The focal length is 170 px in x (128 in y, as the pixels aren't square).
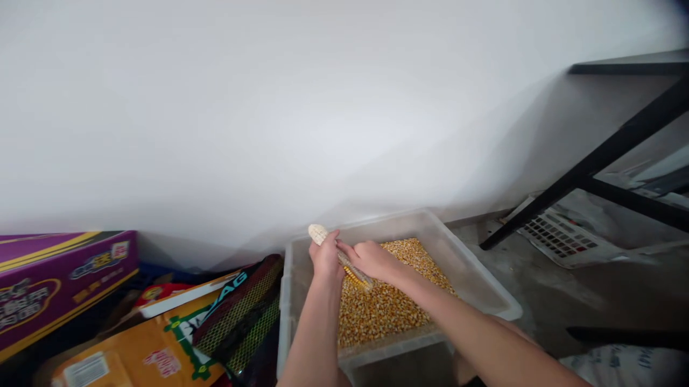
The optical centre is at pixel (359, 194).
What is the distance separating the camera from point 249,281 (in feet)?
1.567

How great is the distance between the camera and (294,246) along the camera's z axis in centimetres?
52.4

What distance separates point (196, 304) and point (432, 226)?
0.711m

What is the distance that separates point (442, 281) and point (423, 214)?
329 mm

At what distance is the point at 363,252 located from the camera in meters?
0.319

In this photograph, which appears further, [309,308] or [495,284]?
[495,284]

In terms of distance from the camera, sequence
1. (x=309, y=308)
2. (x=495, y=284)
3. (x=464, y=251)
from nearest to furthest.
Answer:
(x=309, y=308) < (x=495, y=284) < (x=464, y=251)

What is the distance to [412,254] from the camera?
27.63 inches

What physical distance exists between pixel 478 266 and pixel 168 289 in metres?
0.817

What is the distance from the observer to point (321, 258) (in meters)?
0.301

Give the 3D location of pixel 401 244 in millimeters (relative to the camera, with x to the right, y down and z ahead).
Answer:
(185, 294, 749)

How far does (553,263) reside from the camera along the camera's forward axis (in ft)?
2.285

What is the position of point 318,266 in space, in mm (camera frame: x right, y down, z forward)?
(-70, 167, 294)

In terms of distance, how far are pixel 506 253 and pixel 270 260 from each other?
951 millimetres

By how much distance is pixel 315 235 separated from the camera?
13.83 inches

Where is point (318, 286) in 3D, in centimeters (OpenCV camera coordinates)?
(-6.4, 19.5, 26.9)

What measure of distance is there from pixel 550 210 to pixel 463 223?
322mm

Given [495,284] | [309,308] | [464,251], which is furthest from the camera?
[464,251]

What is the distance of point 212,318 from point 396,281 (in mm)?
461

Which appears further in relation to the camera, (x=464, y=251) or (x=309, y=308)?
(x=464, y=251)

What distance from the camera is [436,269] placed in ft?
2.117

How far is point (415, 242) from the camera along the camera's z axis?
754mm
